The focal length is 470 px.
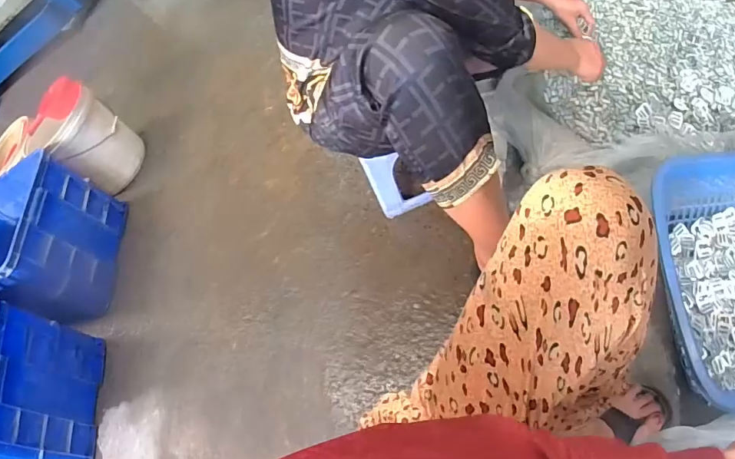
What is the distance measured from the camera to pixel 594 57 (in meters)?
0.762

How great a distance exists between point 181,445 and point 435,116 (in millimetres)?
895

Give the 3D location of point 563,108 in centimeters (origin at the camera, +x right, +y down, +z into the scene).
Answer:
(38.0, -24.1, 82.7)

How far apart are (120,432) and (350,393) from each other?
64.0cm

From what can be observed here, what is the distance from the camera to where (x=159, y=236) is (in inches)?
50.10

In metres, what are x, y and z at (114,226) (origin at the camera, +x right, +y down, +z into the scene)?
(-0.778, -0.033, 1.322)

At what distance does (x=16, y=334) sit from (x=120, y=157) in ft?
2.332

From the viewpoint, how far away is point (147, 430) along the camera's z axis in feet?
3.222

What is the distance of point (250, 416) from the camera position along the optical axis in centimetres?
91.1

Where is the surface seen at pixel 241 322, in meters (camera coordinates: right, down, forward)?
(-0.288, 0.211, 1.036)

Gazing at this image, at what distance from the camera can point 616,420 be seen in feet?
1.743

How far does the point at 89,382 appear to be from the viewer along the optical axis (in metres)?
1.079

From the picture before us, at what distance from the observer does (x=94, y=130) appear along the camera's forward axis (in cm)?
129.6

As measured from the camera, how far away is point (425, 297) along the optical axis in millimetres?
924

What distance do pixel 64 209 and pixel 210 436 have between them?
0.776 m

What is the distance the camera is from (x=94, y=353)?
113.2 centimetres
